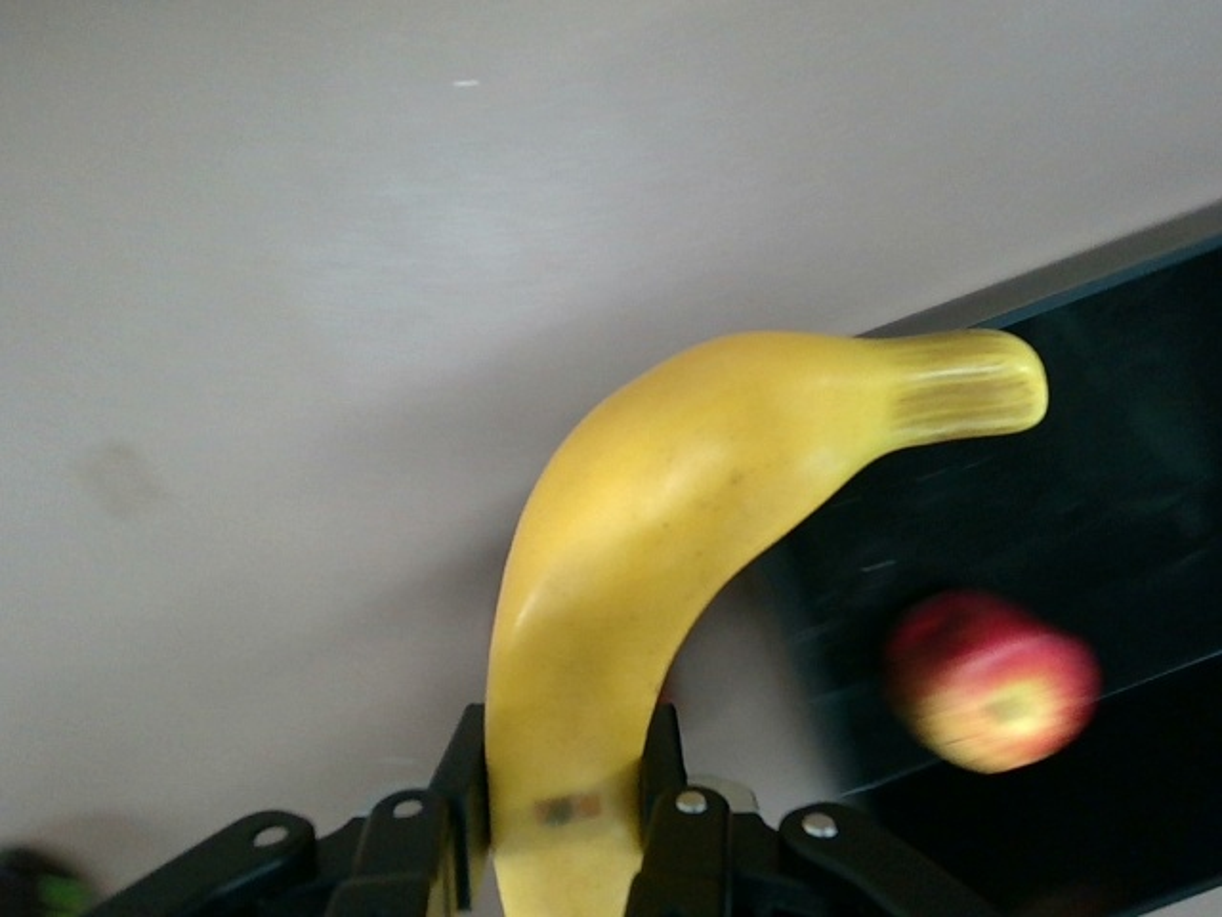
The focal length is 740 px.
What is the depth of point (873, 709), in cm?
36.2
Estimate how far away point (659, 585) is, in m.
0.11
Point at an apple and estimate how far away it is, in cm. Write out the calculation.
Position in the image: (995, 688)
Edge pixels: (945, 759), (1026, 609)
Size in pixels = √((1026 − 945)² + (759 − 609)²) = 170 px
Physical size ≈ 7.2 cm
Distance = focal length × physical size ÷ size in pixels = 740 × 7.2 ÷ 170 = 31.3 cm
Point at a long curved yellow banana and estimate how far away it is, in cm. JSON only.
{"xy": [722, 447], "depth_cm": 10.8}
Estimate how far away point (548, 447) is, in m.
0.32
